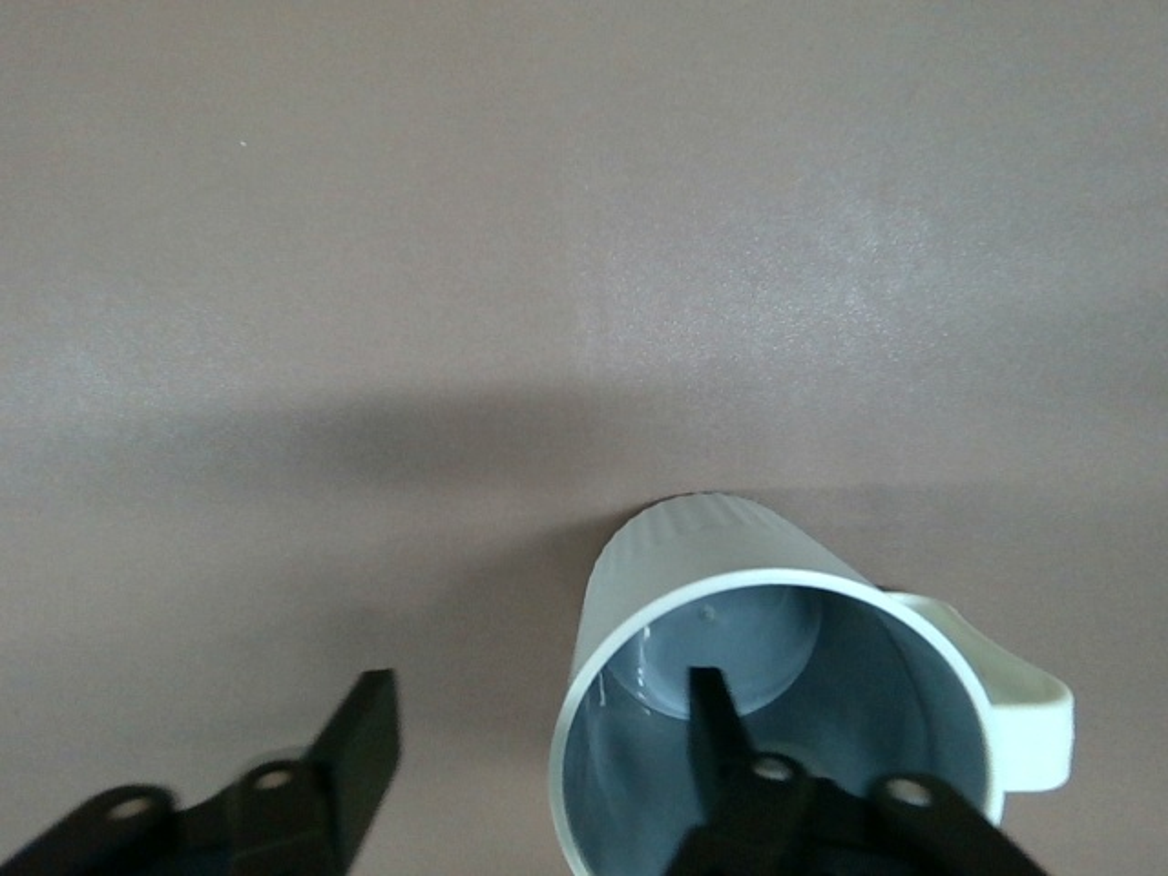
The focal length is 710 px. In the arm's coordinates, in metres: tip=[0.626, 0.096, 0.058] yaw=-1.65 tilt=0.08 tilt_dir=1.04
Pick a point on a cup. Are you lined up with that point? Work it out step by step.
Cup: pixel (730, 573)
Spot straight below the gripper: (565, 615)
Offset right in the image ≈ 0.039 m
Offset up in the image ≈ 0.037 m
Image right, in the arm's axes = (cos(yaw), sin(yaw)) = (cos(-1.65), sin(-1.65)) = (-0.079, -0.997)
Image up, in the arm's axes = (-sin(yaw), cos(yaw)) = (0.997, -0.079)
Move = offset right · image right + offset up · image up = 0.039 · (-0.079, -0.997) + 0.037 · (0.997, -0.079) = (0.034, -0.042) m
New position = tip + move = (0.626, 0.096) + (0.034, -0.042) = (0.660, 0.054) m
Distance to move = √(0.034² + (-0.042)²) = 0.054 m
Lined up (within 0.02 m)? 0.054 ≥ 0.02, so no
